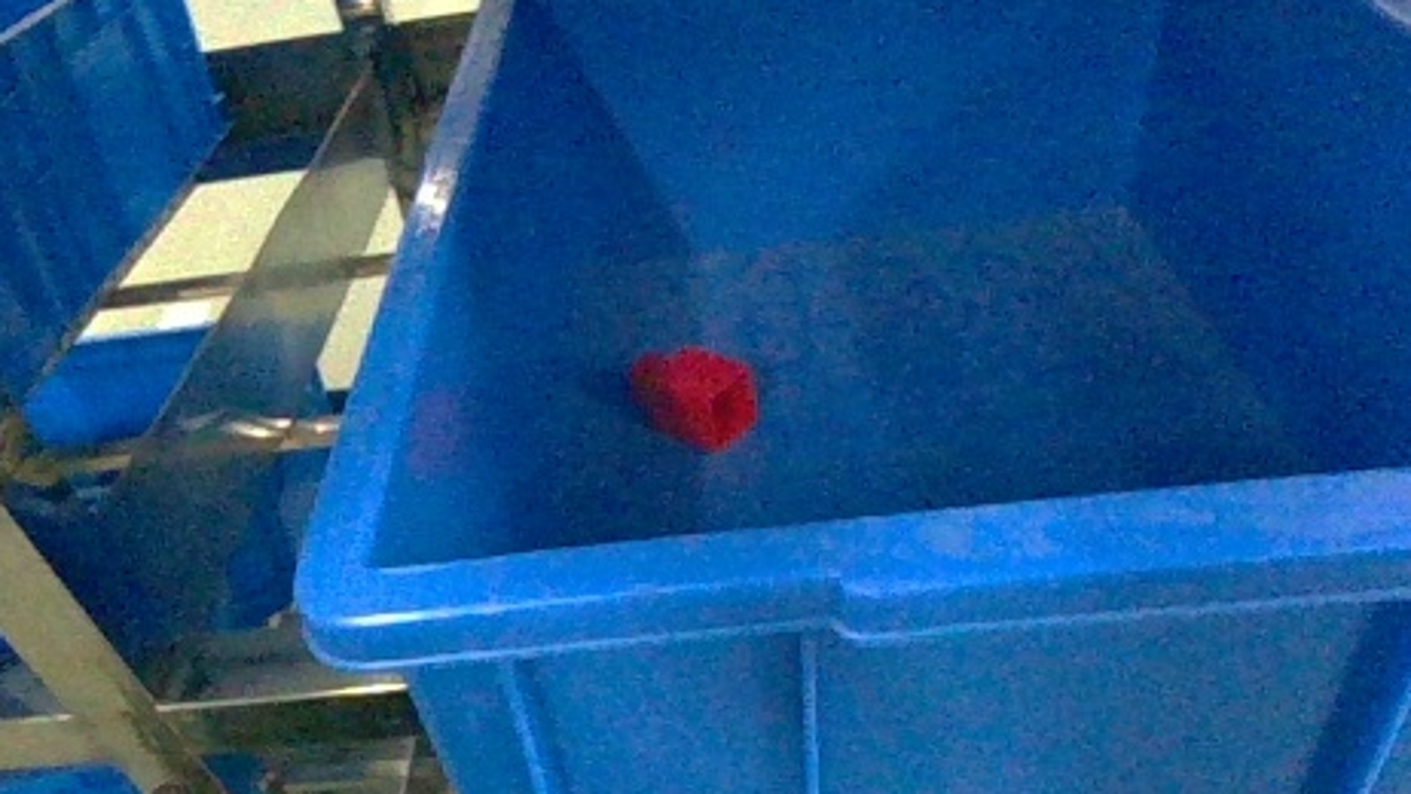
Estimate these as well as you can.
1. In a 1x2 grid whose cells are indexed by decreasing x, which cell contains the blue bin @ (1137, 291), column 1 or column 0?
column 0
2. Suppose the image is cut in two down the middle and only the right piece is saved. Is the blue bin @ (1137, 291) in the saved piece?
yes
